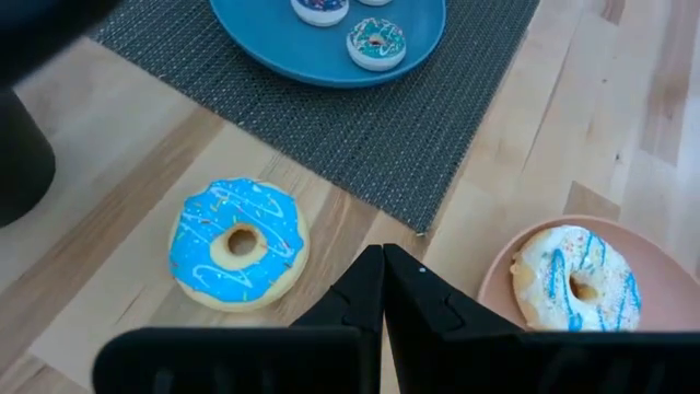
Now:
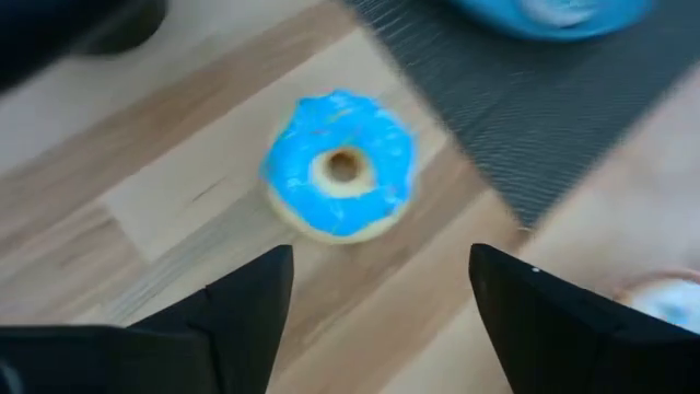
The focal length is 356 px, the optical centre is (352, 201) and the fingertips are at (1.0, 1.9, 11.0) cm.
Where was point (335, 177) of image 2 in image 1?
[238, 252]
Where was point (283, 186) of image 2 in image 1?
[189, 277]
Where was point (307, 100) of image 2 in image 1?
[191, 198]
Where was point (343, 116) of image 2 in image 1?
[225, 201]
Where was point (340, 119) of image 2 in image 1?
[223, 205]
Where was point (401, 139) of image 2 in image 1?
[280, 202]
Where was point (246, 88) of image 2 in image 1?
[143, 205]
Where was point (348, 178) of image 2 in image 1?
[251, 248]
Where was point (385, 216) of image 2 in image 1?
[287, 268]
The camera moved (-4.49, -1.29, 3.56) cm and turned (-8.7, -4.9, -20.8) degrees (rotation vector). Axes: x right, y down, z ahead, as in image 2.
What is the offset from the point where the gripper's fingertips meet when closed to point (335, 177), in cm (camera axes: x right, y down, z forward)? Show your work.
In image 1: (238, 252)
Lens distortion: small
Without the rotation = (238, 252) rotated by (8.7, 4.9, 20.8) degrees = (270, 161)
Shift in x = 270 - 335 = -65 px
Pixels from centre = 270 - 352 = -82 px
Depth = (focal length * move right - pixels from centre * move ahead) / shift = (356 * (-4.49) - (-82) * 3.56) / (-65) = (-1598.44 - (-291.92)) / (-65) = -1306.52 / (-65) = 20.1 cm
Right of the camera = (x - centre x) * depth / focal length = (335 - 352) * 20.1 / 356 = -1.0 cm
Down from the camera = (y - centre y) * depth / focal length = (177 - 201) * 20.1 / 356 = -1.4 cm
Offset = (right, down, depth) - fingertips = (-1.0, -1.4, 20.1) - (1.0, 1.9, 11.0) = (-2.0, -3.3, 9.1) cm
Between the fingers? no
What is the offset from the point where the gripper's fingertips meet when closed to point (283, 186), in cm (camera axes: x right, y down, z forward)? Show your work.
In image 1: (189, 277)
Lens distortion: small
Without the rotation = (189, 277) rotated by (8.7, 4.9, 20.8) degrees = (219, 167)
Shift in x = 219 - 283 = -64 px
Pixels from centre = 219 - 352 = -133 px
Depth = (focal length * move right - pixels from centre * move ahead) / shift = (356 * (-4.49) - (-133) * 3.56) / (-64) = (-1598.44 - (-473.48)) / (-64) = -1124.96 / (-64) = 17.6 cm
Right of the camera = (x - centre x) * depth / focal length = (283 - 352) * 17.6 / 356 = -3.4 cm
Down from the camera = (y - centre y) * depth / focal length = (186 - 201) * 17.6 / 356 = -0.7 cm
Offset = (right, down, depth) - fingertips = (-3.4, -0.7, 17.6) - (1.0, 1.9, 11.0) = (-4.4, -2.6, 6.6) cm
Between the fingers? no
